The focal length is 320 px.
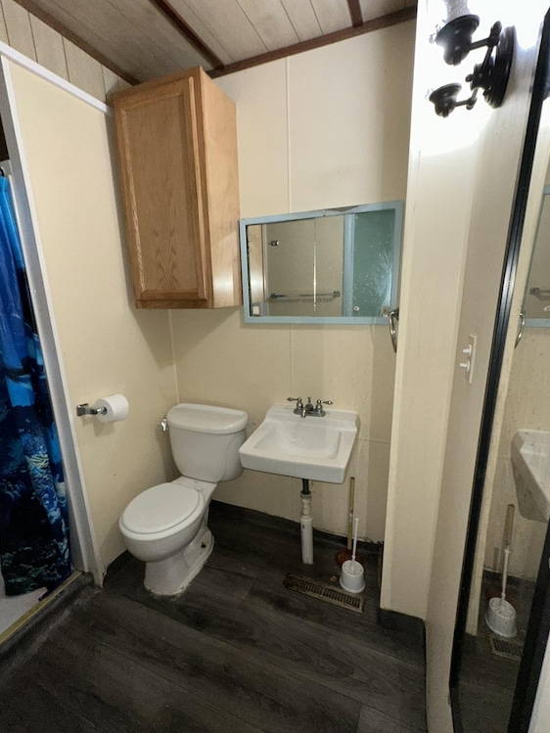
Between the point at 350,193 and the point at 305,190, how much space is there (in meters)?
0.21

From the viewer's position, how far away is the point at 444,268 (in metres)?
1.07

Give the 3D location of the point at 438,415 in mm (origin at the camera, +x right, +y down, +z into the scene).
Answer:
(575, 176, 1152)

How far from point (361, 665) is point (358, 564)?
1.30ft

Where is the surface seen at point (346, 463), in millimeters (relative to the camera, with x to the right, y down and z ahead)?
(290, 398, 1312)

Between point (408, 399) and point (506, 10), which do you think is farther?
point (408, 399)

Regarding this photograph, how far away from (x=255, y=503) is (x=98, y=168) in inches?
76.1

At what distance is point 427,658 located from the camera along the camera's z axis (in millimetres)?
1225

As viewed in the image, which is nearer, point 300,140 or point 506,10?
point 506,10

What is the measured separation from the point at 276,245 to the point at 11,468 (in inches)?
61.3

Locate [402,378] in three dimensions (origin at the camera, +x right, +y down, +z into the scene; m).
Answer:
(0.45, 0.05, 1.17)

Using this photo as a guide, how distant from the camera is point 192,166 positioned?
4.47ft

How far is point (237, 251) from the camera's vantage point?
166 centimetres

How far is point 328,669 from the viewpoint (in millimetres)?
1226

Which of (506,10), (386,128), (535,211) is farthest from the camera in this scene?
(386,128)

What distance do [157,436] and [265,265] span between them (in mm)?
1173

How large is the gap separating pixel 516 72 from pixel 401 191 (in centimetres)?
71

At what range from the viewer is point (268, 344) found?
174 centimetres

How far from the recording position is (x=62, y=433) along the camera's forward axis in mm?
1402

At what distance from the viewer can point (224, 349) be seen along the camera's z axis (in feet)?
6.06

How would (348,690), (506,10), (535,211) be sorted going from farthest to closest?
1. (348,690)
2. (506,10)
3. (535,211)

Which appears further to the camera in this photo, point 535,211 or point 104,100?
point 104,100

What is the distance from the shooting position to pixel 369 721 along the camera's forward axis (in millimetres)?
1073
